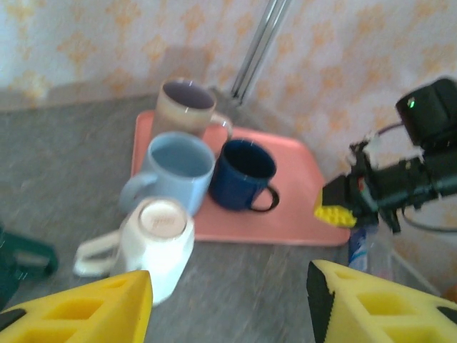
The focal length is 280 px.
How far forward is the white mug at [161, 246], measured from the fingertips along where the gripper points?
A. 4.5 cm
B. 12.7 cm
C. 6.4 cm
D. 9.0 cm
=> B
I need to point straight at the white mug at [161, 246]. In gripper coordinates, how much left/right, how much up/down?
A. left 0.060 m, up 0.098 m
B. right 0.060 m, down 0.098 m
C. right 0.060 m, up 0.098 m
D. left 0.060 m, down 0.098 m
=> D
